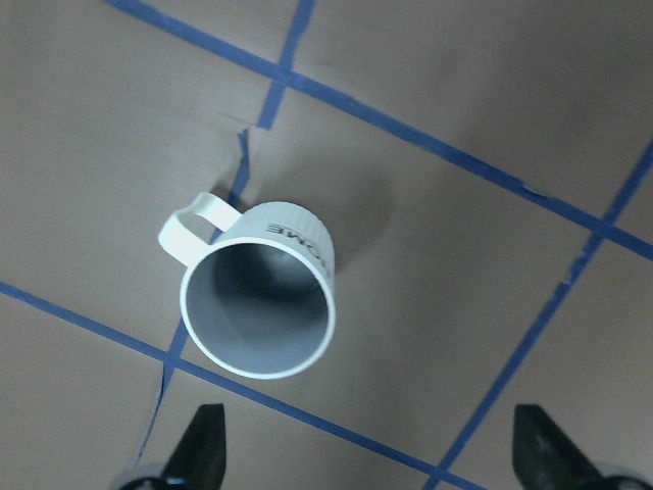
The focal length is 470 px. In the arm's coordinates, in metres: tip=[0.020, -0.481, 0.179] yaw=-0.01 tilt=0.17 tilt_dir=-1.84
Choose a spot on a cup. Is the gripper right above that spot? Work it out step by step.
Cup: pixel (257, 303)
Going straight down, the gripper lands at: (359, 251)
Gap right in the image ≈ -0.073 m
Gap up in the image ≈ -0.032 m
Image right, in the arm's axes = (cos(yaw), sin(yaw)) = (cos(-0.01), sin(-0.01)) = (1.000, -0.010)
Image up, in the arm's axes = (-sin(yaw), cos(yaw)) = (0.010, 1.000)
Move = gap right × image right + gap up × image up = -0.073 × (1.000, -0.010) + (-0.032) × (0.010, 1.000) = (-0.073, -0.031) m
New position = tip + move = (0.020, -0.481) + (-0.073, -0.031) = (-0.053, -0.512) m
Distance to move = √((-0.073)² + (-0.031)²) = 0.079 m
Lined up (within 0.02 m)? 0.079 ≥ 0.02, so no
